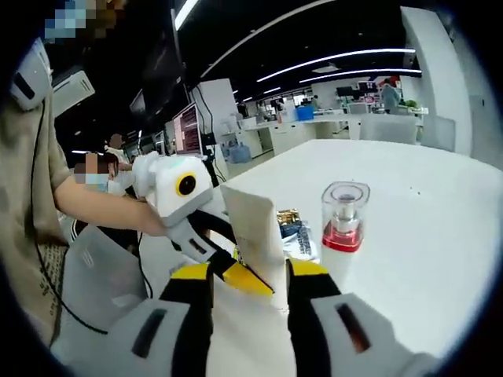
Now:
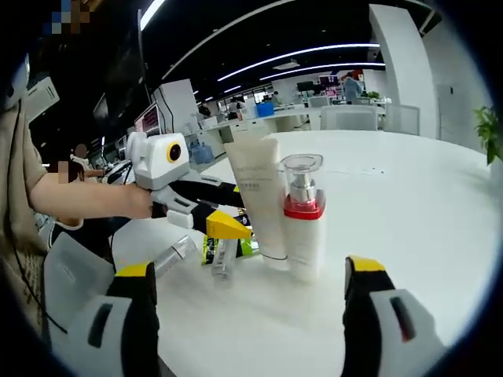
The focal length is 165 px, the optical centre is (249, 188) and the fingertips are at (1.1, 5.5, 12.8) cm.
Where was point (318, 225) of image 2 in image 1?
[355, 258]
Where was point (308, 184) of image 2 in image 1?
[351, 217]
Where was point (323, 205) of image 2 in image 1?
[362, 237]
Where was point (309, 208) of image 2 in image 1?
[348, 241]
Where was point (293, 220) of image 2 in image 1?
[331, 250]
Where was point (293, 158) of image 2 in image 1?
[339, 186]
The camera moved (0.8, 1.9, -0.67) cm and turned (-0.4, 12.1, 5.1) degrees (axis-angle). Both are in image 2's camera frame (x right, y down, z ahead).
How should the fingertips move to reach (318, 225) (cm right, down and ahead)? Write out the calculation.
In image 1: (355, 258)
Lens distortion: too large to triangulate
Estimated depth ~ 13.9 cm
Right of the camera ~ 6.3 cm
Down from the camera ~ 3.5 cm
From the fingertips = (right, down, depth) - fingertips = (6.3, 3.5, 13.9) - (1.1, 5.5, 12.8) = (5.2, -2.0, 1.1) cm
Between the fingers? no
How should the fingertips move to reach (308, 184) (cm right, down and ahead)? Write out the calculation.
In image 1: (351, 217)
Lens distortion: too large to triangulate
Estimated depth ~ 13.4 cm
Right of the camera ~ 5.0 cm
Down from the camera ~ -0.3 cm
From the fingertips = (right, down, depth) - fingertips = (5.0, -0.3, 13.4) - (1.1, 5.5, 12.8) = (3.9, -5.8, 0.6) cm
Between the fingers? no
